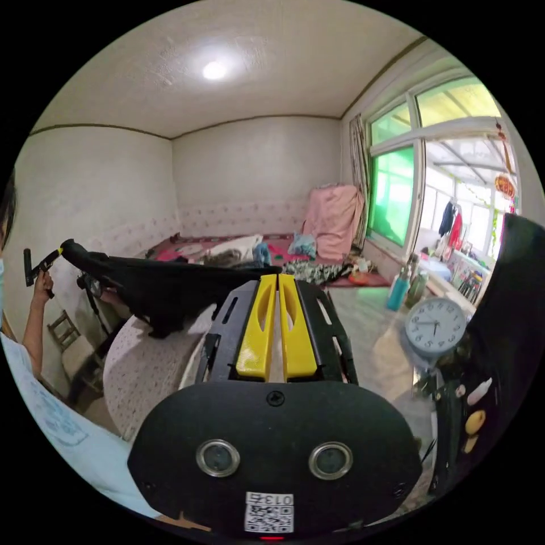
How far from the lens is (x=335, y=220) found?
165.3 cm

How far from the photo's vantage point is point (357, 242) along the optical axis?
1684 mm

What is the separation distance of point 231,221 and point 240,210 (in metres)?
0.261

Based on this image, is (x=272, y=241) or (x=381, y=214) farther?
(x=272, y=241)

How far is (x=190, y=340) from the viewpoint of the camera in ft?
2.220

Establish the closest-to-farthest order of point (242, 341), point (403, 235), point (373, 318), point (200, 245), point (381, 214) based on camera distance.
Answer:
point (242, 341) < point (373, 318) < point (403, 235) < point (381, 214) < point (200, 245)

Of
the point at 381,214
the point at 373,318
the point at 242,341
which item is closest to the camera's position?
the point at 242,341

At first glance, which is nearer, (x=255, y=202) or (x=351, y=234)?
(x=351, y=234)

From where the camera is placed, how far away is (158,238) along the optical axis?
7.311 feet

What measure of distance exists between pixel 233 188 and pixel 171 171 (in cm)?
128.3

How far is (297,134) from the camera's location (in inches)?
73.67

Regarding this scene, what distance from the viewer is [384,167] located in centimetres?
125.4

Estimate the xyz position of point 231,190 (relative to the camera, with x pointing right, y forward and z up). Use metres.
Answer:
(-0.686, 2.375, 1.425)

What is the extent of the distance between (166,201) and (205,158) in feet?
3.324

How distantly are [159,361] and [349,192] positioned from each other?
7.093 feet

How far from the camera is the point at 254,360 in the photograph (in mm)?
63

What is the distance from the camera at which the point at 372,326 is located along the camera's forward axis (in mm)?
671

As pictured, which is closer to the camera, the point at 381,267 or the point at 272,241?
the point at 381,267

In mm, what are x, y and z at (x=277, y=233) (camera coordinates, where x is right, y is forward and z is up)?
(84, 2691, 746)

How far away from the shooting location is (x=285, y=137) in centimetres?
190.8

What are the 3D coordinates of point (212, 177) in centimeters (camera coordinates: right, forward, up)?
(-101.8, 226.4, 165.9)

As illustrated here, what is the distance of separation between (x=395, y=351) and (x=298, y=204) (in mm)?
2441

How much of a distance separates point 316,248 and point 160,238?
250.4cm
